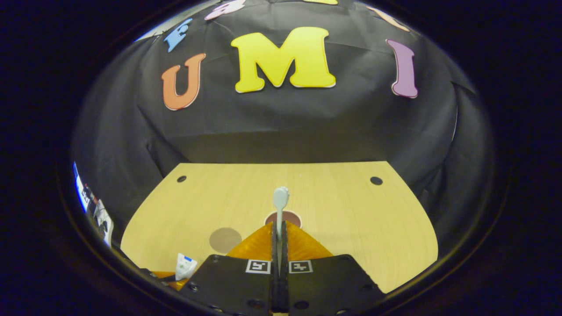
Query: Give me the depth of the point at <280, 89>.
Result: roughly 43.3 centimetres
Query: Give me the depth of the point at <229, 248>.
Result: roughly 28.1 centimetres
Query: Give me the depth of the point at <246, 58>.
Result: roughly 36.9 centimetres
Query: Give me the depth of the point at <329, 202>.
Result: roughly 41.7 centimetres
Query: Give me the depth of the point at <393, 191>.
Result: roughly 40.5 centimetres
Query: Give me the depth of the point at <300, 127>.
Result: roughly 50.7 centimetres
